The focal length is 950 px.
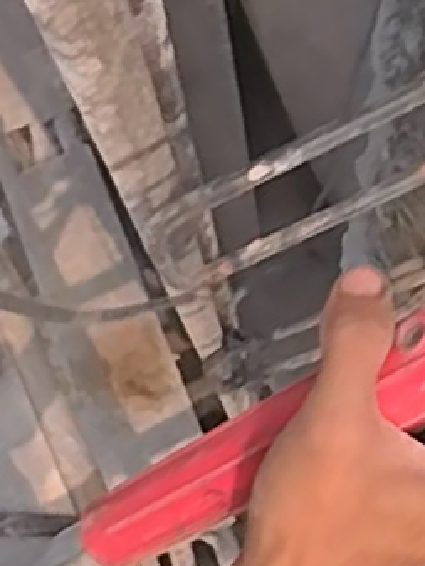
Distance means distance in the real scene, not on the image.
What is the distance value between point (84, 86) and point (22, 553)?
0.760 m

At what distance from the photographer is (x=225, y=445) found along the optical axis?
34.7 centimetres

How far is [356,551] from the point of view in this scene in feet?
0.990

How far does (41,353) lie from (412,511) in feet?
3.982

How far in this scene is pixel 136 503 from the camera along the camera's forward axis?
375mm

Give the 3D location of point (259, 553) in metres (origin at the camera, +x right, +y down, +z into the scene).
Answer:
(0.015, 0.090, 0.311)

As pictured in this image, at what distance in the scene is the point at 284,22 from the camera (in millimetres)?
2462

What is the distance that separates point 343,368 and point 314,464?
0.105ft

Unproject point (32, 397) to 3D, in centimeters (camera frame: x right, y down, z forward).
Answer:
(-26.2, 17.0, 142.1)

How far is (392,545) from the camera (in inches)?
11.91

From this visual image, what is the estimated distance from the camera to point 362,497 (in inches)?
11.69

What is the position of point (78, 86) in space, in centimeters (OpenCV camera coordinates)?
(-11.1, -16.3, 84.6)

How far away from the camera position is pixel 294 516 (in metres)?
0.305

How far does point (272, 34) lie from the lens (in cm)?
248.0

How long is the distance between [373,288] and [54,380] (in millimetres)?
1157

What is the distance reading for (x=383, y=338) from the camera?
0.303 meters

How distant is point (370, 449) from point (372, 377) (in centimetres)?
2.3
